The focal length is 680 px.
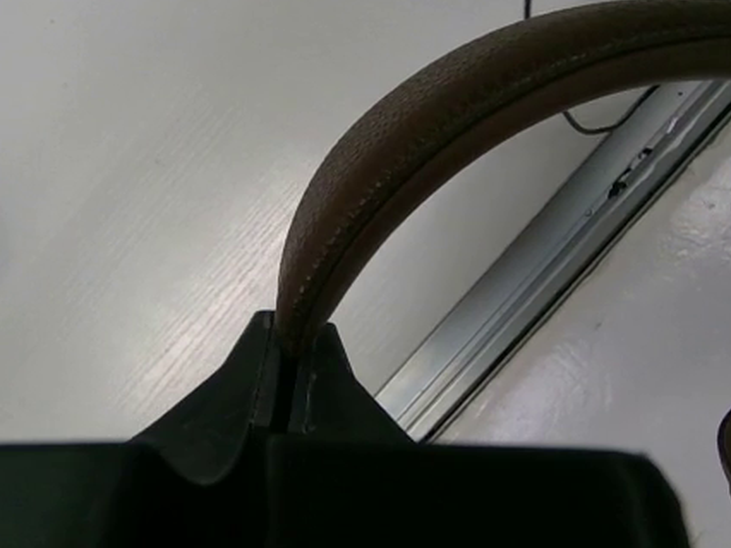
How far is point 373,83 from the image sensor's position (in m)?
0.38

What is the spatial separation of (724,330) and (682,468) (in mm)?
82

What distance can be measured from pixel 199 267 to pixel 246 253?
0.03 meters

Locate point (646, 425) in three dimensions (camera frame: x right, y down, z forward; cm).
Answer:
(15.8, 8.5, 39.1)

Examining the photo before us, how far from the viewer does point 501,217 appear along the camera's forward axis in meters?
0.39

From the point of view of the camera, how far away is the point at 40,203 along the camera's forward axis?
1.292ft

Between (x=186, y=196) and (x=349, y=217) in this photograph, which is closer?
(x=349, y=217)

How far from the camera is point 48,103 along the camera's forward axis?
38.7cm

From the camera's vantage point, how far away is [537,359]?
39.0cm

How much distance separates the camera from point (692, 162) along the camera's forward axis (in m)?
0.37

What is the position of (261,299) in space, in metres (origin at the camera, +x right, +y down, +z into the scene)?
(-0.062, 0.015, 0.396)

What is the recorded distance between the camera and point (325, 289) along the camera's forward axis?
0.12 m

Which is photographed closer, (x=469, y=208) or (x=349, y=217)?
(x=349, y=217)

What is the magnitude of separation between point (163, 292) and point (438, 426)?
18.1 cm

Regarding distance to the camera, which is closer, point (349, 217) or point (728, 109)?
point (349, 217)

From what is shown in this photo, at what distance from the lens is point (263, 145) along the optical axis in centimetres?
38.5

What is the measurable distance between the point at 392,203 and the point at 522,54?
0.03m
